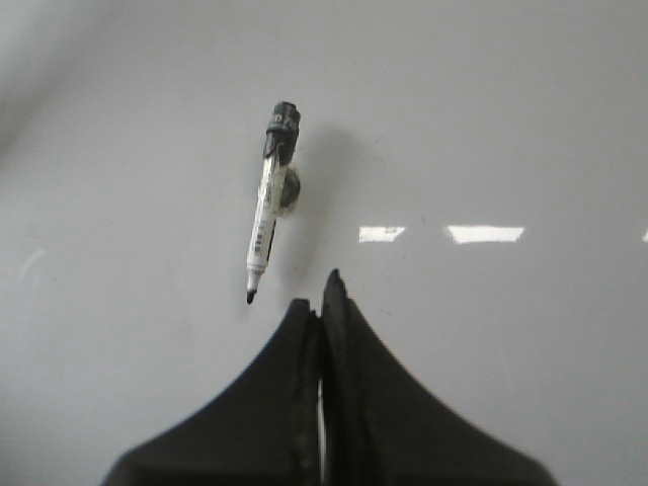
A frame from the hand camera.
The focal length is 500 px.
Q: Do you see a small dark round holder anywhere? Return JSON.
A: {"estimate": true}
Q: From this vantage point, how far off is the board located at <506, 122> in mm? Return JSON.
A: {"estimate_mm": 365}
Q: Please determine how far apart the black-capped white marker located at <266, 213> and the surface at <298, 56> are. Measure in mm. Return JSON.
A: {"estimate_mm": 127}
